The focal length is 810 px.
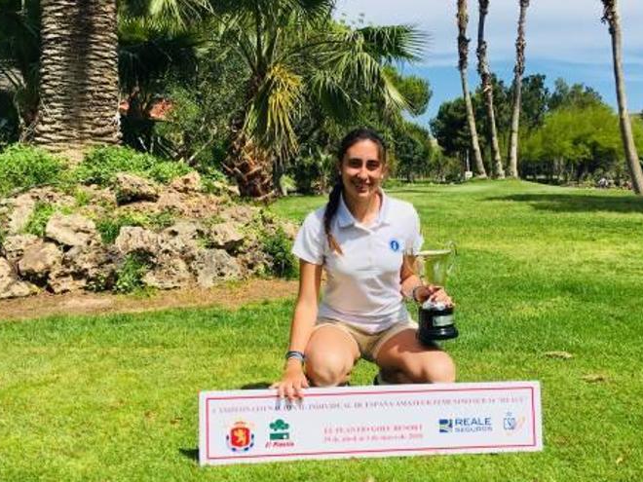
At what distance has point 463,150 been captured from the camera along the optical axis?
228ft

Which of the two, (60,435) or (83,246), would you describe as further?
(83,246)

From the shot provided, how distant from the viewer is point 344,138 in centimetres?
363

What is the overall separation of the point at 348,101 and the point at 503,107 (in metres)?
57.9

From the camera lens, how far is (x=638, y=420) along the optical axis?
3956 mm

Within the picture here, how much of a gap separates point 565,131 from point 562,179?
10.1m

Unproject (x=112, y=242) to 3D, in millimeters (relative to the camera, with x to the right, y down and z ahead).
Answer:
(-1973, 18, 7669)

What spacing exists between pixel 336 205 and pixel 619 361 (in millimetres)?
2469

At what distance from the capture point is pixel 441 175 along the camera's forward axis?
78.0m

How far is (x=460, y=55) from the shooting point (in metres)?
37.4

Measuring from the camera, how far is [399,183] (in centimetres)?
6233

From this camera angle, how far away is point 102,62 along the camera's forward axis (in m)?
9.18

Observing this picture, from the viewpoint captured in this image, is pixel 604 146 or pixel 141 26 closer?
pixel 141 26

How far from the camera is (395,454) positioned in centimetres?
344

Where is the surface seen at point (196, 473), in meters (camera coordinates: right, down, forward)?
(-0.52, 0.96, 3.35)

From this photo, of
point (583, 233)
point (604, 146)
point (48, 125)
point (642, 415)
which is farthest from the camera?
point (604, 146)

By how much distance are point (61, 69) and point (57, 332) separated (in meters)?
3.99

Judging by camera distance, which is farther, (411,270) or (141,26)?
(141,26)

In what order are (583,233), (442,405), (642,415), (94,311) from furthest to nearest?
(583,233)
(94,311)
(642,415)
(442,405)

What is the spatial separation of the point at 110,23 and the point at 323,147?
24737mm

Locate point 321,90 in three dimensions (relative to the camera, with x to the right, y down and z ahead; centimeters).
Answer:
(-1, -249, 1331)

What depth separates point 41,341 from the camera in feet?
19.3

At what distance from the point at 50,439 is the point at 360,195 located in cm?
185
